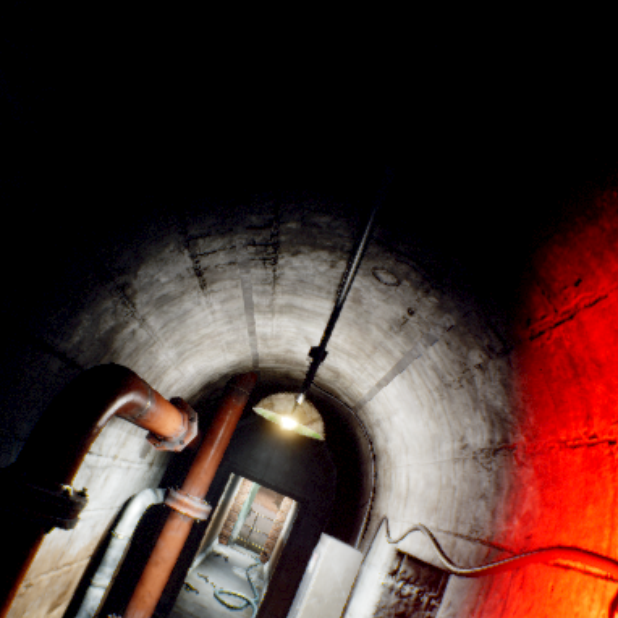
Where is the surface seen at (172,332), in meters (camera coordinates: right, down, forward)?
(-0.71, 0.13, 2.62)

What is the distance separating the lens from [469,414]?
2.11m

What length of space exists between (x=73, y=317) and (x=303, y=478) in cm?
584

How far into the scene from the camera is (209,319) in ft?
9.07

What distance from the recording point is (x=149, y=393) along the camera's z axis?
2.40 m

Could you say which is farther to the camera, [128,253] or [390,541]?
[390,541]

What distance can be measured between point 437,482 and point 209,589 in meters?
8.02

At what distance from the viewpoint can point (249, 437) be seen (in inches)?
283

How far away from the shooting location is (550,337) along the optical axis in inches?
58.9

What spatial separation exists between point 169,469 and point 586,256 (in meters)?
3.99

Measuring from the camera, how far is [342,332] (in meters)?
2.90

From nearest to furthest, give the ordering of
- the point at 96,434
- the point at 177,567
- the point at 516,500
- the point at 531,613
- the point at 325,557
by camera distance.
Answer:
1. the point at 531,613
2. the point at 516,500
3. the point at 96,434
4. the point at 325,557
5. the point at 177,567

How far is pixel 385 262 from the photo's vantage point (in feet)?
6.61

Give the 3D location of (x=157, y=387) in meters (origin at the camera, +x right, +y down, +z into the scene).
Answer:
(-0.92, 0.48, 3.02)

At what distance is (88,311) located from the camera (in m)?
1.83

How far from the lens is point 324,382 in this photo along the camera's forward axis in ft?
13.5

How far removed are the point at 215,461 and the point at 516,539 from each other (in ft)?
9.09

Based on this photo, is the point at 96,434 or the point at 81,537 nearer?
the point at 96,434

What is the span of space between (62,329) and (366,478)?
10.5ft

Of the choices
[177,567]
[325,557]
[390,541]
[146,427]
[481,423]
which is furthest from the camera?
[177,567]

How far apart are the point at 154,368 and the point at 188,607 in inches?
243

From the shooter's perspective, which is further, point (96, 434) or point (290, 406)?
point (290, 406)

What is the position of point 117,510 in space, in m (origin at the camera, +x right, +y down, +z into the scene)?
(-1.32, 1.38, 3.28)
